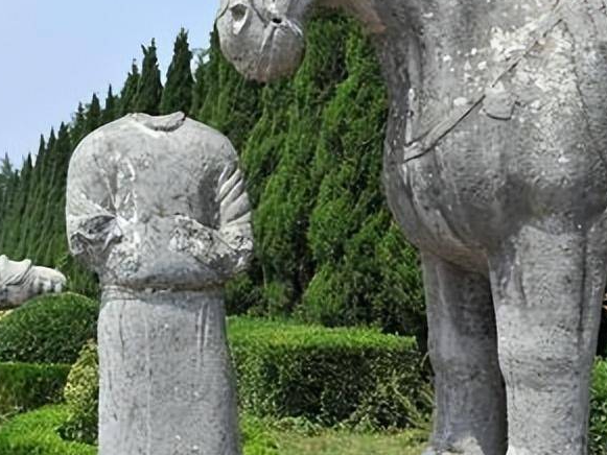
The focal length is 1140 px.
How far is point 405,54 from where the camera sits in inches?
137

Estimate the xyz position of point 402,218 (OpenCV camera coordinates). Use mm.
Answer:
(312, -28, 3591)

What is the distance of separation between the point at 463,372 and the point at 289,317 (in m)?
11.6

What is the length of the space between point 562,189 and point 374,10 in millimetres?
784

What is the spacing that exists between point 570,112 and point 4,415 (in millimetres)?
9727

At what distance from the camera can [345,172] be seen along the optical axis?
44.4 feet

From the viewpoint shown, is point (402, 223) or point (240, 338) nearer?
point (402, 223)

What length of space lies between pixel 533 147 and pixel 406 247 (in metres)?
8.75

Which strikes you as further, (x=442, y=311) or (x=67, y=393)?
(x=67, y=393)

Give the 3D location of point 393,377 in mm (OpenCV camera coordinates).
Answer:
(862, 1438, 10993)

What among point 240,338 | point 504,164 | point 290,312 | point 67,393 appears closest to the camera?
point 504,164

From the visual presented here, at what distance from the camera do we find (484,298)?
3.77 metres

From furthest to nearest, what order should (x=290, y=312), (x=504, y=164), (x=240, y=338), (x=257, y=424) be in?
1. (x=290, y=312)
2. (x=240, y=338)
3. (x=257, y=424)
4. (x=504, y=164)

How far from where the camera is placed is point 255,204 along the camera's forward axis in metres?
16.8

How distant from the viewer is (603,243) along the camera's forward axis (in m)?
3.34

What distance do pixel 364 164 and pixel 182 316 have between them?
9.79 m

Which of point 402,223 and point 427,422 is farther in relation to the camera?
point 427,422

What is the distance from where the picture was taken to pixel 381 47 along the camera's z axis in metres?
3.56

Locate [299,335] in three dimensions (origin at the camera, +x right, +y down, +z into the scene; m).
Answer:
(-0.04, 1.08, 11.42)

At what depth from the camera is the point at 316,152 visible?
14.7 meters

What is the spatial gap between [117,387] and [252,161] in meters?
13.9

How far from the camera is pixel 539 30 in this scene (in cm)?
329

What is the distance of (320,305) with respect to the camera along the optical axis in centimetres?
1349
